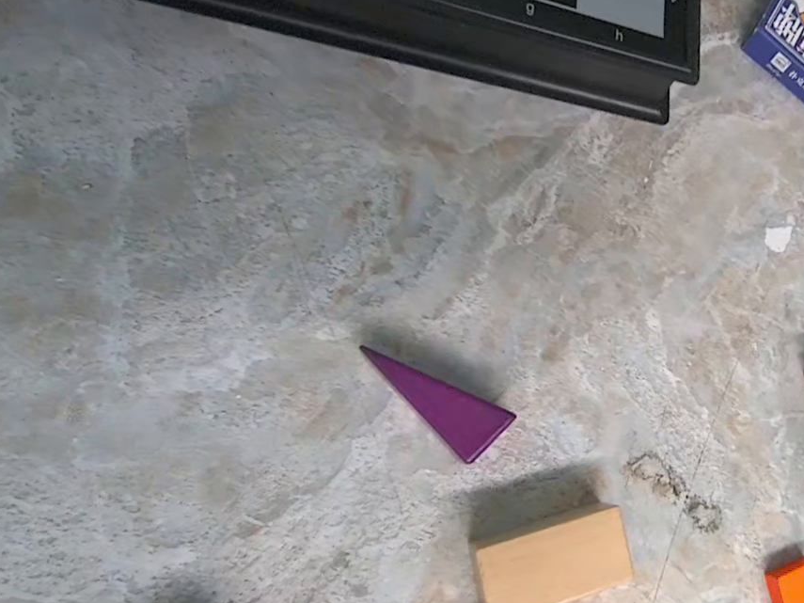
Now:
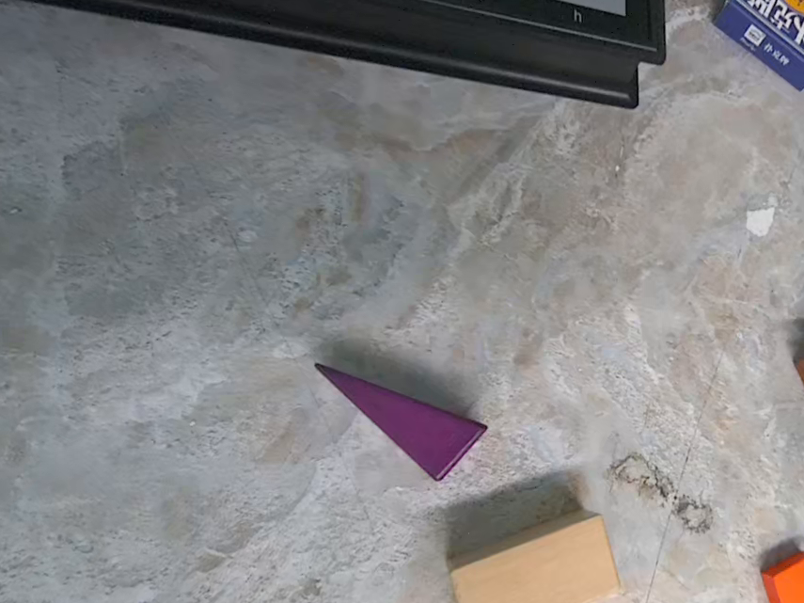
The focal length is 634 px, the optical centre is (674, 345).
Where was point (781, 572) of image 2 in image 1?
[785, 575]
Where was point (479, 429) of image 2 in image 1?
[508, 417]
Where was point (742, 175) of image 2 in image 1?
[763, 193]
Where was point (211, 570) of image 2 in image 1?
[248, 537]
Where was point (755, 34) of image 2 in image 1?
[781, 61]
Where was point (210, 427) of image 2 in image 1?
[254, 401]
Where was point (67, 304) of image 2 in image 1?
[129, 276]
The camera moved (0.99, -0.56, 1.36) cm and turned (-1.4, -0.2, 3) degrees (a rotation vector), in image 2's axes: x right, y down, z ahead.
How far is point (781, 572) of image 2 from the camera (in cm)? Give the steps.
Same point in image 1: (785, 575)
Lens distortion: small, but non-square pixels can throw off triangulation
Depth by eye ≈ 29.4 cm
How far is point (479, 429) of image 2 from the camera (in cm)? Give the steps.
Same point in image 1: (508, 417)
Lens distortion: small
With the camera's turn undone = (508, 417) rotated by (1.4, 0.2, -3) degrees = (514, 410)
Shift in x = 514 - 479 = 35 px
Pixels from centre = 514 - 674 = -160 px
Depth = (focal length * move right - pixels from centre * move ahead) / shift = (634 * 0.99 - (-160) * 1.36) / 35 = (627.66 - (-217.6)) / 35 = 845.26 / 35 = 24.2 cm
